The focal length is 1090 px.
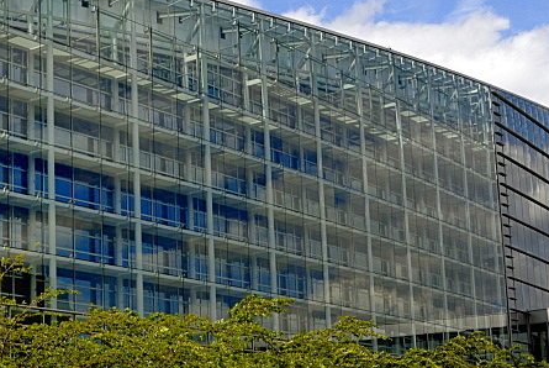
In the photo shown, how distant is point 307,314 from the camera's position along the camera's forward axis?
183 feet

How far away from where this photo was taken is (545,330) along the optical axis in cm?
7479

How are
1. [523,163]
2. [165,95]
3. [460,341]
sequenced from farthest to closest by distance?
1. [523,163]
2. [165,95]
3. [460,341]

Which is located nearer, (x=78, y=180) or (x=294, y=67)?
(x=78, y=180)

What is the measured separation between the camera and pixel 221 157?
52539 mm

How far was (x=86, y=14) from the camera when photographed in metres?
47.9

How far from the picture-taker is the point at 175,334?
31.6 m

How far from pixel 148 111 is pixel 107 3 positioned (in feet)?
17.2

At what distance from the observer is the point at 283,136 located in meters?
56.3

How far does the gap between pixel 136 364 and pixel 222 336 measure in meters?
3.97

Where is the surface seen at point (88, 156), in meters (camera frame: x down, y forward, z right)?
(-1.19, 45.61, -7.87)

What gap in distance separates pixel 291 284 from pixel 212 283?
6.08 m

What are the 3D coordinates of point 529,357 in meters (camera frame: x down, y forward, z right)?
(7.96, 51.03, 11.63)

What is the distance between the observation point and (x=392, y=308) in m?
62.2

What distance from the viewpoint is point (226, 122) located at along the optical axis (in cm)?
5325

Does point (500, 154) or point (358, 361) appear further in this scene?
point (500, 154)

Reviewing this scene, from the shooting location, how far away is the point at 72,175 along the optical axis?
147 feet

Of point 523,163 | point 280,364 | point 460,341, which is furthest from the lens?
point 523,163

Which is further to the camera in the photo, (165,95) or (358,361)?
(165,95)

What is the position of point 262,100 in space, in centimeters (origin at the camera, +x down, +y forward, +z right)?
(-422, 5571, -65)

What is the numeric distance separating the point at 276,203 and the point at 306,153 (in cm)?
400

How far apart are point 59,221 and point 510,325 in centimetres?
3844

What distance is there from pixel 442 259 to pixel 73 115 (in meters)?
28.9
